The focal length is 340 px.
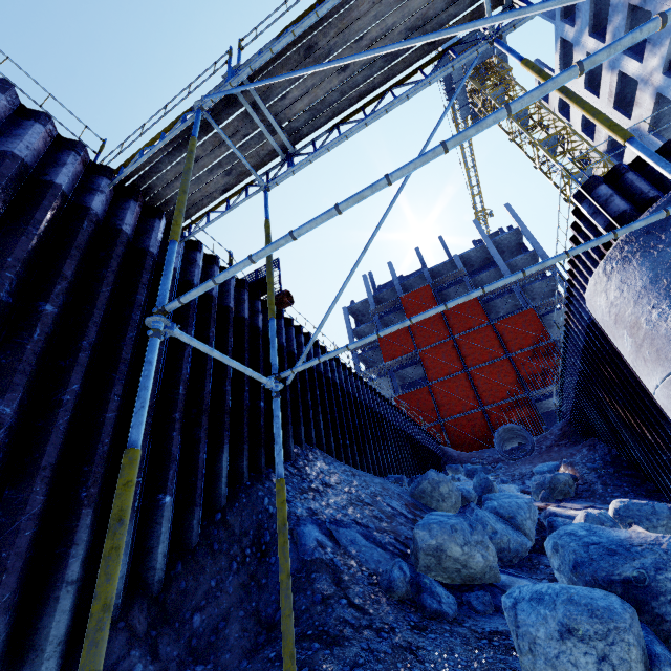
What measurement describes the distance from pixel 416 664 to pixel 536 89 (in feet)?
14.2

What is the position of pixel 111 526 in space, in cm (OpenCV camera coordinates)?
(-120, 102, 179)

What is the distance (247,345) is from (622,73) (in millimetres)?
34780

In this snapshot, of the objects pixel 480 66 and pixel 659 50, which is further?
pixel 480 66

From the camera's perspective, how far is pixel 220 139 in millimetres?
5836

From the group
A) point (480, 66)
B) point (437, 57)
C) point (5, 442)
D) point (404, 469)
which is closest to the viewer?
point (5, 442)

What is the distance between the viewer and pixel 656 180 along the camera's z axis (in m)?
6.94

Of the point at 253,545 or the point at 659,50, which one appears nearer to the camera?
the point at 253,545

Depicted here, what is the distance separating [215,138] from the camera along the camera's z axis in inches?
229

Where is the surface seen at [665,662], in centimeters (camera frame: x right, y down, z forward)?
(246, 243, 250)

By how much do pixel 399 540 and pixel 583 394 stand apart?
13.2 metres

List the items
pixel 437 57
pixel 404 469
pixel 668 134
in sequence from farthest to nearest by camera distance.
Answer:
pixel 668 134
pixel 404 469
pixel 437 57

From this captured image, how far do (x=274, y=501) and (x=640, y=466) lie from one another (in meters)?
13.0

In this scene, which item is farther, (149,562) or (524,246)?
(524,246)

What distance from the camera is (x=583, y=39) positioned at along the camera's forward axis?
26062mm

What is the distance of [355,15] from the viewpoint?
4.75 meters

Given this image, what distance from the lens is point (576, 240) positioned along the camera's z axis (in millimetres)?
8875

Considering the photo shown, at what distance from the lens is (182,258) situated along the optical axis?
22.7ft

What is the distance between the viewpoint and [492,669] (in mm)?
2885

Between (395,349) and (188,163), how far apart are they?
35.4m

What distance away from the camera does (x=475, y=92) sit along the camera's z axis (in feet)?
123

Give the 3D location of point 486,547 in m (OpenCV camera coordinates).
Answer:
(1.99, 2.79, 4.40)

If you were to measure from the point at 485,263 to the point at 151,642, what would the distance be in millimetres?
47839
